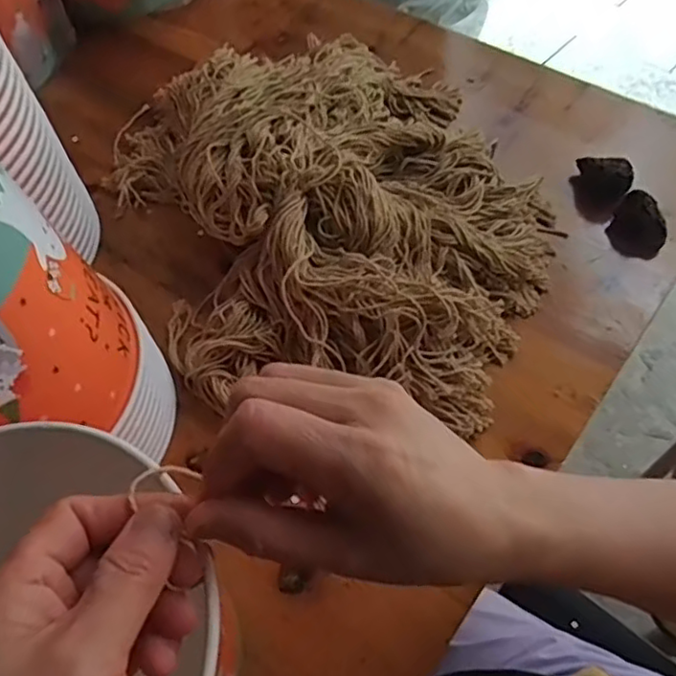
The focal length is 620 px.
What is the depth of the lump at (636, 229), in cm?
45.6
